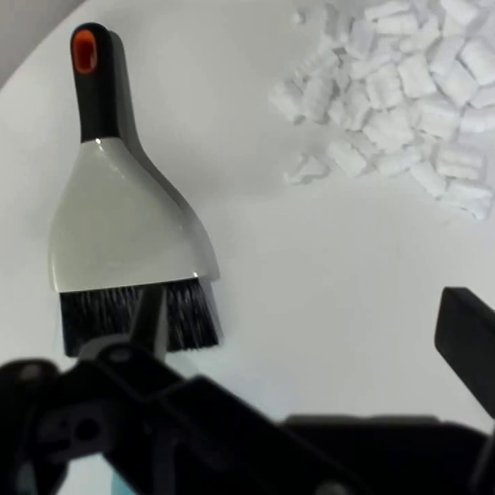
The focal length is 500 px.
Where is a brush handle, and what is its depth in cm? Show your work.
Position in the image: (93, 50)
Edge pixels: (75, 83), (115, 79)
Size in pixels = √((115 − 75)² + (83 − 79)²) = 40 px
Actual size ≈ 3.4 cm
Distance = focal length × actual size ÷ size in pixels = 500 × 3.4 ÷ 40 = 42.5 cm
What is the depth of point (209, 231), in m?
0.434
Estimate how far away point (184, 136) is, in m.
0.435
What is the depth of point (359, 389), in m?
0.410
